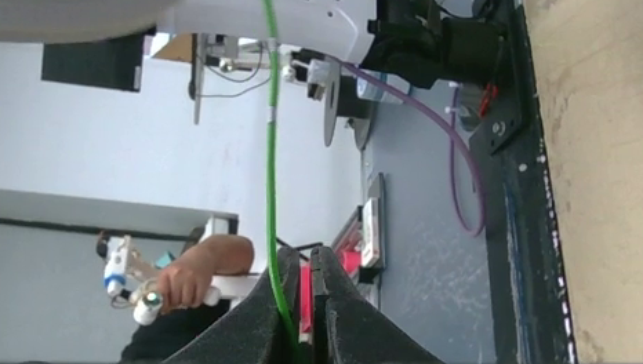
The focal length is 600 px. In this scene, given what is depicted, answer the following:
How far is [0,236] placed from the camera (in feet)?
9.730

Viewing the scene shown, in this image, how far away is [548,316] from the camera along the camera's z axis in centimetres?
48.2

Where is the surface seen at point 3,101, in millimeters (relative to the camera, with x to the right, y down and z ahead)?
(-1606, -407, 2986)

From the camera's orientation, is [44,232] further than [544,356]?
Yes

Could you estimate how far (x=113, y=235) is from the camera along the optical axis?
3.148 meters

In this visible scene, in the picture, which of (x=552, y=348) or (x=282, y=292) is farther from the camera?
(x=552, y=348)

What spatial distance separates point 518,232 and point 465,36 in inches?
7.67

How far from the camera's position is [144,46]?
4.603ft

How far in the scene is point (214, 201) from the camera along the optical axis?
118.02 inches

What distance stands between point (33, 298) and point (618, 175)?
9.800ft

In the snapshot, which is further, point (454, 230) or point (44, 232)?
point (44, 232)

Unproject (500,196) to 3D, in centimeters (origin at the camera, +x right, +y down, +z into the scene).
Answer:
(17.2, 1.4, 58.2)

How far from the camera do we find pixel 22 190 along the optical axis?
9.258ft

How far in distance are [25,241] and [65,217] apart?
231 mm

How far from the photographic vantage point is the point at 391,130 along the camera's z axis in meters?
0.982

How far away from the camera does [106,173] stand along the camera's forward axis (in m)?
2.940

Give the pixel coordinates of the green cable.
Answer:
[272,101]

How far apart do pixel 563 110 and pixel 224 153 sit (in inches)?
106.95
